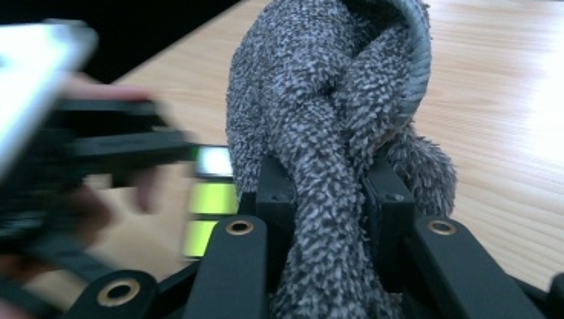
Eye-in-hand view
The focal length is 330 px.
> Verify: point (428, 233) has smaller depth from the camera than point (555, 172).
yes
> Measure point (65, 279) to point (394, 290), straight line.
Just about 27.7 centimetres.
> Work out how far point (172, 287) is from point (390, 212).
I'd say 4.8 centimetres.
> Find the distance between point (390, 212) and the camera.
7.4 centimetres or so.
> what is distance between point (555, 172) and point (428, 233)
Close to 24.4 centimetres.
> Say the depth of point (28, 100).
Somewhere near 9.5 centimetres.
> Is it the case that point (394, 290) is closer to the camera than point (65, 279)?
yes
